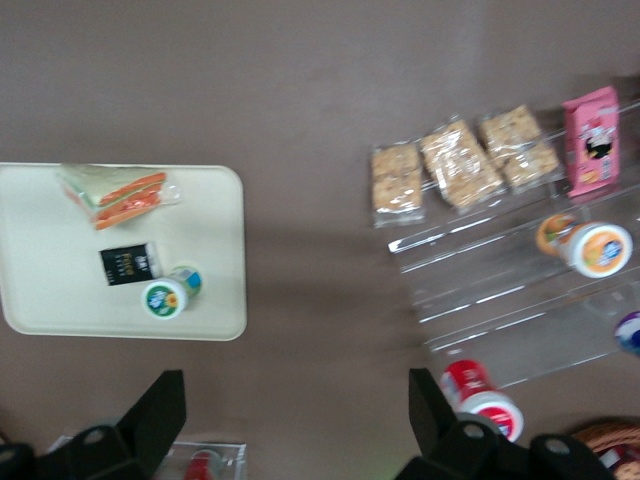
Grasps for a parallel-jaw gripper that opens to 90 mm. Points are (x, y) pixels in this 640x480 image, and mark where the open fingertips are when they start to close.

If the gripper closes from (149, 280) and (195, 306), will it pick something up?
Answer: Yes

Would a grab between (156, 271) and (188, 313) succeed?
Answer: Yes

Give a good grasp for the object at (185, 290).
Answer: [[154, 272], [190, 312]]

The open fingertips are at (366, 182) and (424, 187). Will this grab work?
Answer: Yes

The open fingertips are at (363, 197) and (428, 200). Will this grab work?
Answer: Yes

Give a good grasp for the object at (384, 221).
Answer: [[365, 184], [426, 181]]

